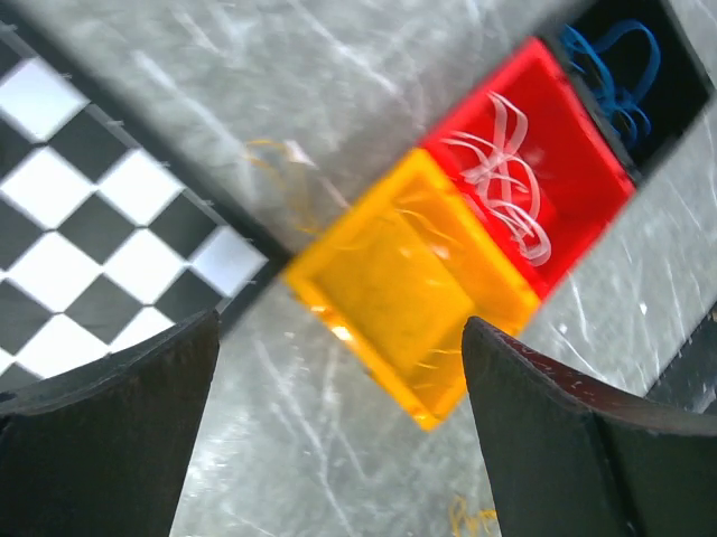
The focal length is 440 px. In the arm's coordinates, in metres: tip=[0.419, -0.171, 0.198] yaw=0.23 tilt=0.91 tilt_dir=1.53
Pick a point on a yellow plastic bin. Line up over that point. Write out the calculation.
Yellow plastic bin: at (394, 279)
Spot straight below the gripper: (268, 290)
Offset right in the picture ≈ 0.101 m
Offset up in the picture ≈ 0.008 m
Picture right, in the arm's axes = (cos(yaw), sin(yaw)) = (cos(0.23), sin(0.23)) = (0.974, 0.228)
Picture up, in the arm's axes = (-sin(yaw), cos(yaw)) = (-0.228, 0.974)
Move = offset right × picture right + offset up × picture up = 0.101 × (0.974, 0.228) + 0.008 × (-0.228, 0.974) = (0.097, 0.031) m
Goal = tip + move = (0.419, -0.171) + (0.097, 0.031) = (0.516, -0.140) m
Distance to move = √(0.097² + 0.031²) = 0.102 m
Lined up before the move (within 0.02 m)? 0.102 ≥ 0.02, so no
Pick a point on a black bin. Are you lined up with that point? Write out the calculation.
Black bin: at (648, 111)
Spot straight below the gripper: (268, 290)
Offset right in the picture ≈ 0.346 m
Offset up in the picture ≈ 0.166 m
Picture right, in the arm's axes = (cos(yaw), sin(yaw)) = (cos(0.23), sin(0.23)) = (0.974, 0.228)
Picture up, in the arm's axes = (-sin(yaw), cos(yaw)) = (-0.228, 0.974)
Move = offset right × picture right + offset up × picture up = 0.346 × (0.974, 0.228) + 0.166 × (-0.228, 0.974) = (0.299, 0.241) m
Goal = tip + move = (0.419, -0.171) + (0.299, 0.241) = (0.718, 0.070) m
Distance to move = √(0.299² + 0.241²) = 0.384 m
Lined up (within 0.02 m)? 0.384 ≥ 0.02, so no
